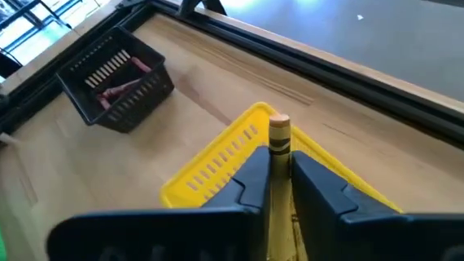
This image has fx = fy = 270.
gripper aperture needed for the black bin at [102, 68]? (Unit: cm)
That'd be about 11.2 cm.
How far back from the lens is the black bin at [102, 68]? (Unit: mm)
The depth is 401 mm.
